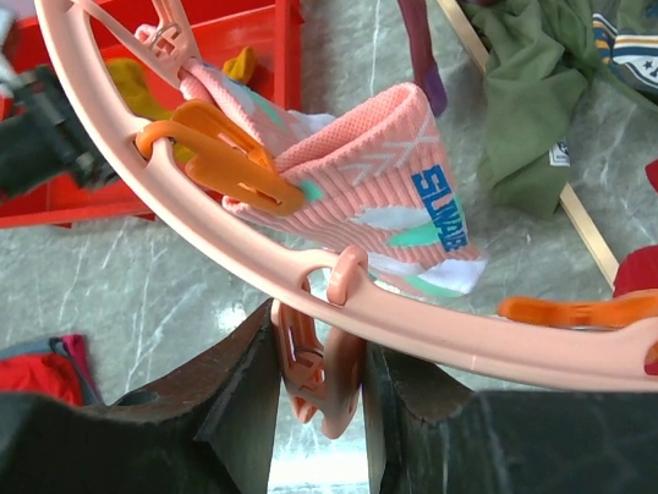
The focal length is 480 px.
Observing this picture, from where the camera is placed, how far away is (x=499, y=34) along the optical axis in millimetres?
455

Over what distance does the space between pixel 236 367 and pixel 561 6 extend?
476 millimetres

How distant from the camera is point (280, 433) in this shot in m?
0.532

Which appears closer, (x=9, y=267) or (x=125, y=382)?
(x=125, y=382)

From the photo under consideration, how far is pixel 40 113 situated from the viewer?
1.264ft

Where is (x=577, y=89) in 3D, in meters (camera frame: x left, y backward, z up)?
(-0.229, -0.436, 0.144)

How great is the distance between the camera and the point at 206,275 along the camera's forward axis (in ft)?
1.959

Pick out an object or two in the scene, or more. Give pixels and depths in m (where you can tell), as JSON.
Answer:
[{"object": "hanger", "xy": [464, 341]}, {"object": "pink clip", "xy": [318, 383], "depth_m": 0.130}, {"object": "orange clip", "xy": [225, 158], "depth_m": 0.145}, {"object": "pink sock", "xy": [390, 158], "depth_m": 0.175}]

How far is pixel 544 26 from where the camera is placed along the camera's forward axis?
1.403ft

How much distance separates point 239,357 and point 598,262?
1.400ft

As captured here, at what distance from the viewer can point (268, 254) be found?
105 millimetres

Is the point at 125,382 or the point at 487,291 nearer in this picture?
the point at 487,291

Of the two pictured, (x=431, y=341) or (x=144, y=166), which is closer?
(x=431, y=341)

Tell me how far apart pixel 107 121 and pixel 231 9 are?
0.583 metres

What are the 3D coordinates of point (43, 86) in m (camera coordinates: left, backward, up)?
(0.230, -0.389, 0.129)

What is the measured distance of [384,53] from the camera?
0.558m

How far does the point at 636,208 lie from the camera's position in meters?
0.442

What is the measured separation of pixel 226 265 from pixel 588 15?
0.459 metres
